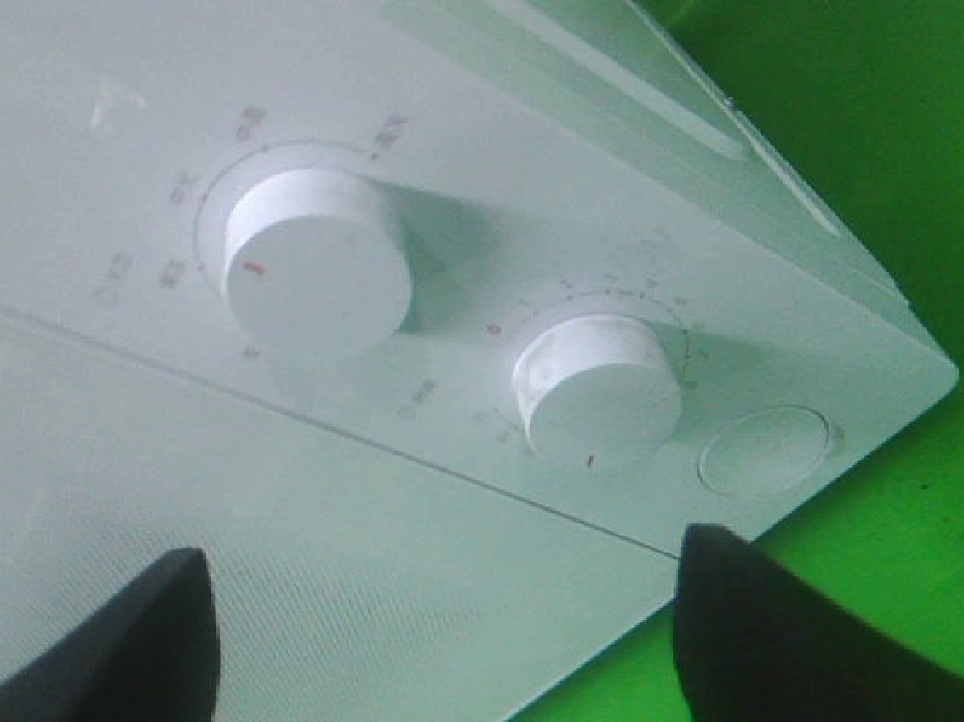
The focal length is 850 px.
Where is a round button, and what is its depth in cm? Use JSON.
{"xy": [763, 448], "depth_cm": 22.2}
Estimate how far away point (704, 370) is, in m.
0.203
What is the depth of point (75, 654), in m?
0.084
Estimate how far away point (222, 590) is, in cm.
25.3
